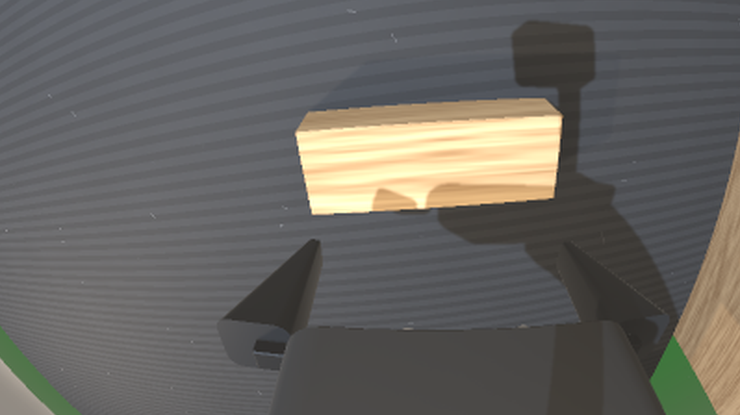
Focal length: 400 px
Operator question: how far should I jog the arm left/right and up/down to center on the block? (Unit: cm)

Left by 0.3 centimeters and up by 1.6 centimeters.

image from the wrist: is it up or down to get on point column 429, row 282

Down.

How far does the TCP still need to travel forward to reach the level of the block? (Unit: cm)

7.7 centimeters.

